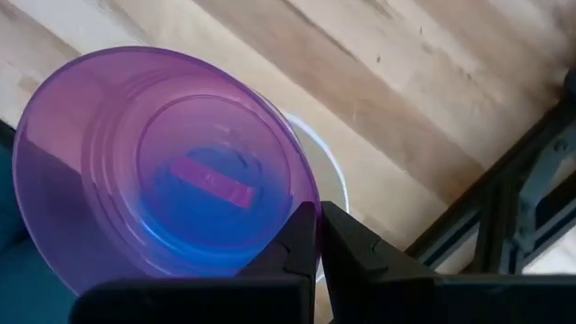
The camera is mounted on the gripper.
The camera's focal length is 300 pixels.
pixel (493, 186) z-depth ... 0.241 m
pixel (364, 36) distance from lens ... 0.228 m
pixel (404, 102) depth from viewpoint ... 0.240 m
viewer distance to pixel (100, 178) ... 0.132 m
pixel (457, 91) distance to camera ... 0.234 m
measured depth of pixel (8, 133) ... 0.270 m
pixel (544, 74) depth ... 0.226 m
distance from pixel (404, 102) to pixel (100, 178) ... 0.214 m
